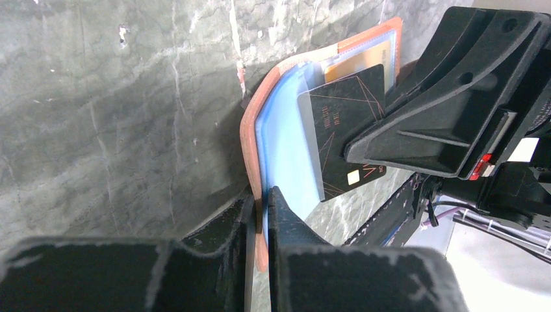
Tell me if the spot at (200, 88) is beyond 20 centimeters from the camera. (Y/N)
N.
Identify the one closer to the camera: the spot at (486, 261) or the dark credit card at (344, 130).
dark credit card at (344, 130)
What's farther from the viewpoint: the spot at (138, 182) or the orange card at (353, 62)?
orange card at (353, 62)
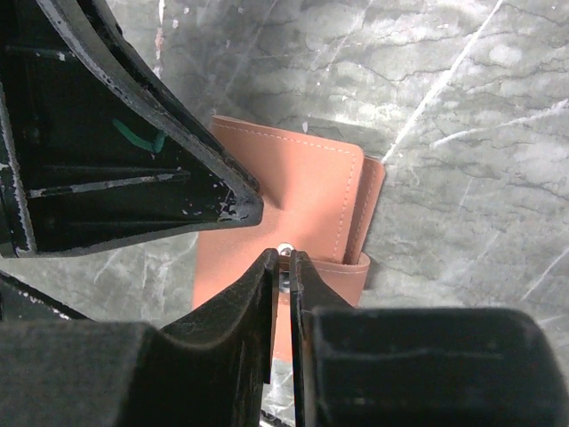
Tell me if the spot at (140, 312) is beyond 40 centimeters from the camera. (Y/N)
N.
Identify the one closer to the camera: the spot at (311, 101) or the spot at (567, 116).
spot at (567, 116)
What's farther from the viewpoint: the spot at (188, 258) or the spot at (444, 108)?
spot at (188, 258)
